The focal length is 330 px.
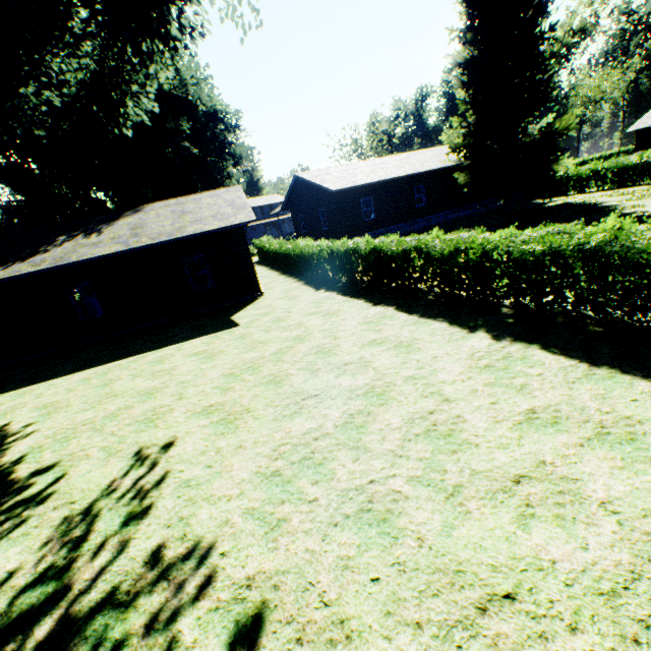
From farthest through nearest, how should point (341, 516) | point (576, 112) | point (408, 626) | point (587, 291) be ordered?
point (576, 112) → point (587, 291) → point (341, 516) → point (408, 626)

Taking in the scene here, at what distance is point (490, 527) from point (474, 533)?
6.8 inches

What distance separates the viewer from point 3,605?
3484 mm

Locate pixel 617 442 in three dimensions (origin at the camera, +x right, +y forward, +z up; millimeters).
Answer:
(3295, 3668, -1324)

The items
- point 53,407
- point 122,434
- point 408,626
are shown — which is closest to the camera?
point 408,626

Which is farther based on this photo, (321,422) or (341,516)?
(321,422)

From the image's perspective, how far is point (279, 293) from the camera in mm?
16156

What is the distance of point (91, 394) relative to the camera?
29.1 ft

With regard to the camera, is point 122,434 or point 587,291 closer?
point 587,291

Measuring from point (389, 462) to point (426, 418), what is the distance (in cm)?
100

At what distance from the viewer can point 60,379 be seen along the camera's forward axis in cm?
1075

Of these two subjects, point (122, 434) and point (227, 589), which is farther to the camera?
point (122, 434)

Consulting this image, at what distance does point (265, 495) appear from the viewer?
161 inches

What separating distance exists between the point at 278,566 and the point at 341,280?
13.4m

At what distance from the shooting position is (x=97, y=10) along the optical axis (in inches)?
375

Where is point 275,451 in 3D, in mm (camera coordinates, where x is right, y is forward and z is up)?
(-754, 4875, -1881)

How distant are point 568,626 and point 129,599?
384 centimetres

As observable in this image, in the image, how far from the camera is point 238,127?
101ft

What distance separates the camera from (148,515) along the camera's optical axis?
4.24 m

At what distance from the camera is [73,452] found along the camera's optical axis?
6176 millimetres

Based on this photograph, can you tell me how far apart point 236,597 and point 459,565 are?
205 centimetres

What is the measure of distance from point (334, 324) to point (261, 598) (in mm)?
7265

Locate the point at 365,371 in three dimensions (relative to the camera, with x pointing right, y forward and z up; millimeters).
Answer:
(810, 6562, -933)
